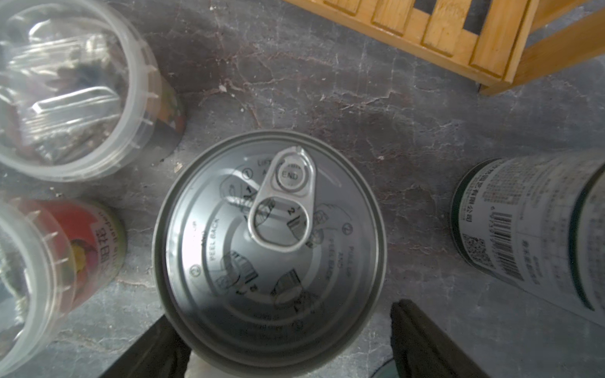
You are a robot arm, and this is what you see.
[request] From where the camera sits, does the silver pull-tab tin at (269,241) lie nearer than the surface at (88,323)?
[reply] Yes
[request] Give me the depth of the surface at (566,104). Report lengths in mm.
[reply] 185 mm
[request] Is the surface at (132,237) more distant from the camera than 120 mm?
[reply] Yes
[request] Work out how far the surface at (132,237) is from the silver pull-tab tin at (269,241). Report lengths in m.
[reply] 0.122 m
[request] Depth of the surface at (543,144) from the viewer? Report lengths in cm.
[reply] 18.4 cm
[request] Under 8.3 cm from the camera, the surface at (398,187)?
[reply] No
